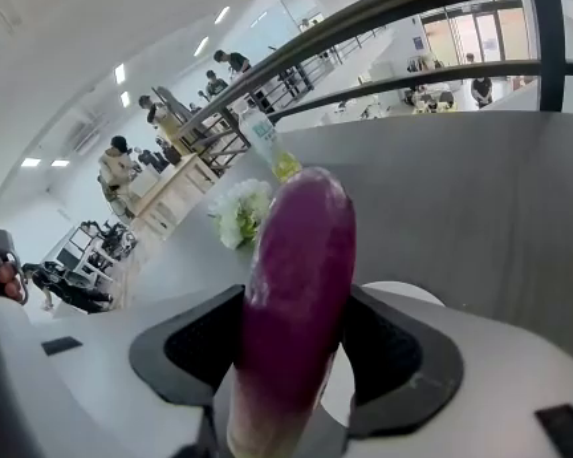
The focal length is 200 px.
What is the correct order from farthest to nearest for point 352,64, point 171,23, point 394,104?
point 394,104, point 352,64, point 171,23

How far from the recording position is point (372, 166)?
349 millimetres

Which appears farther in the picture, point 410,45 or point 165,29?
point 410,45

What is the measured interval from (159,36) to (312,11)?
3692mm

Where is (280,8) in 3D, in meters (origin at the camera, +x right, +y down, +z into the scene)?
(-0.190, -4.982, 2.918)

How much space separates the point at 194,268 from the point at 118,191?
275.9cm

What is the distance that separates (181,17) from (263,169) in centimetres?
299.0

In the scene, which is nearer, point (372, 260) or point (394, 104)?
point (372, 260)

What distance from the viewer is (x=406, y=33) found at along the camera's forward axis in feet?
11.022

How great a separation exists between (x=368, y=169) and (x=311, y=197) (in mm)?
310

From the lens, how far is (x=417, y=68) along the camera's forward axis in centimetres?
404.8

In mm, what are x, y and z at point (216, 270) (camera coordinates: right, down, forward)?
(-152, 93, 435)

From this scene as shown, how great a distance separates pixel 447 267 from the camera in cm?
19.6

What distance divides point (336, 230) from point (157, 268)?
28.21 inches

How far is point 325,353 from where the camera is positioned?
0.301 feet

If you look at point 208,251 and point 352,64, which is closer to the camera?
point 208,251

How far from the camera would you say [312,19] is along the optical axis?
10.069ft

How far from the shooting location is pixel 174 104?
2.129 metres

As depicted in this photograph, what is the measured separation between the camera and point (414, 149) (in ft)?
1.006

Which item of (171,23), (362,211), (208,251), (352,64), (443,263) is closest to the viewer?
(443,263)

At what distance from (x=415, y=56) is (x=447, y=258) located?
704.2cm

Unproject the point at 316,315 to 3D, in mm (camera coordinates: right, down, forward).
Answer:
(13, 39, 87)

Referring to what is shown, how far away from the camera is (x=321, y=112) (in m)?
3.361
